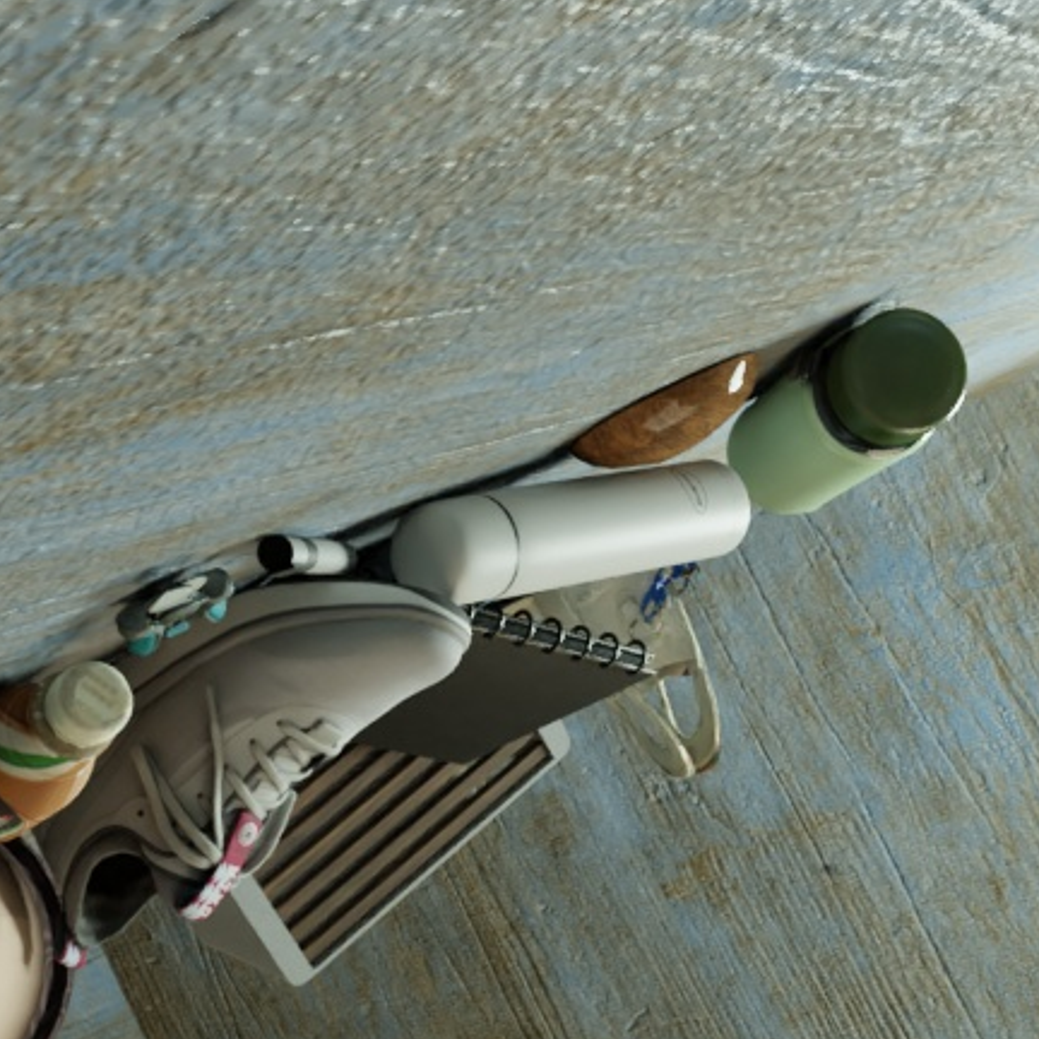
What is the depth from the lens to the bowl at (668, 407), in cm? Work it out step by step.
Edges: (572, 456), (759, 361)
True span across the view ≈ 10.4 cm
Span in the image = √((759 − 572)² + (456 − 361)²) = 210 px
Focal length ≈ 2210 px
Distance from the camera = focal length × true span / span in the image = 2210 × 10.4 / 210 = 109.4 cm
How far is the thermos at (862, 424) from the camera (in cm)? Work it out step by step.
Edges: (737, 474), (958, 342)
True span across the view ≈ 14.3 cm
Span in the image = √((958 − 737)² + (474 − 342)²) = 257 px
Distance from the camera = focal length × true span / span in the image = 2210 × 14.3 / 257 = 123.0 cm
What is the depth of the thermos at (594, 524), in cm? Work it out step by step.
Edges: (389, 565), (749, 497)
True span across the view ≈ 18.3 cm
Span in the image = √((749 − 389)² + (565 − 497)²) = 366 px
Distance from the camera = focal length × true span / span in the image = 2210 × 18.3 / 366 = 110.5 cm
